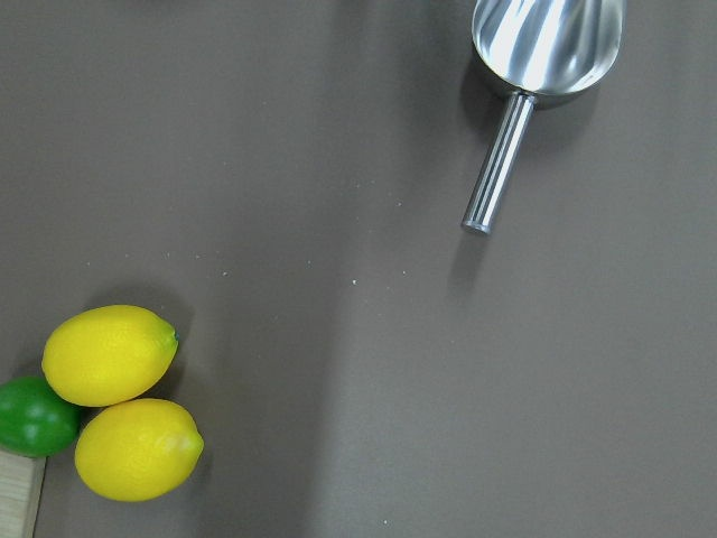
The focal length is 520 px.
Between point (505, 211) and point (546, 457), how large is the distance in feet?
0.583

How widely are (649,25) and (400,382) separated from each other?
12.26 inches

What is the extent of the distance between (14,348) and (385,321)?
28.9cm

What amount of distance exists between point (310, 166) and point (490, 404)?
21.6 centimetres

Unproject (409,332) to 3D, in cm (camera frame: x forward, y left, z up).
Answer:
(37.7, -3.6, -4.7)

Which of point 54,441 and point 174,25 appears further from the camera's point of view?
point 174,25

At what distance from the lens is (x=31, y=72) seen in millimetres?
404

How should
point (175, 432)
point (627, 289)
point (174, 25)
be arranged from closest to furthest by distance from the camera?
point (175, 432) < point (627, 289) < point (174, 25)

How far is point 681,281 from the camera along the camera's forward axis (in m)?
0.362

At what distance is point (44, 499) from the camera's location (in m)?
0.396

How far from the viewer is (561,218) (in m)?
0.369

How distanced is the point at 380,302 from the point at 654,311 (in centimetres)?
19.3

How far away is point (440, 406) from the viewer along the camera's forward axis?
374 mm

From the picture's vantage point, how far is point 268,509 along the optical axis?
382 mm

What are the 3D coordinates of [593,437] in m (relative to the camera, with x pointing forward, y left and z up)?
(0.365, -0.164, -0.120)

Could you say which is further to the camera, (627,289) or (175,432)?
(627,289)

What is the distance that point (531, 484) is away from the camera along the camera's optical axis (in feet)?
1.206

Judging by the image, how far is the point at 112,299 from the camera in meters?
0.394

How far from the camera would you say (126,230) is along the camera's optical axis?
15.54 inches

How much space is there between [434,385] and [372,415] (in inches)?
1.97

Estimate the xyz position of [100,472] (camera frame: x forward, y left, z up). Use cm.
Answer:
(33.3, 16.7, -13.2)

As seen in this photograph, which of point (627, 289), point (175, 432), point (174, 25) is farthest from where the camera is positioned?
point (174, 25)

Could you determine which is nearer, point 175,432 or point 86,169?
point 175,432
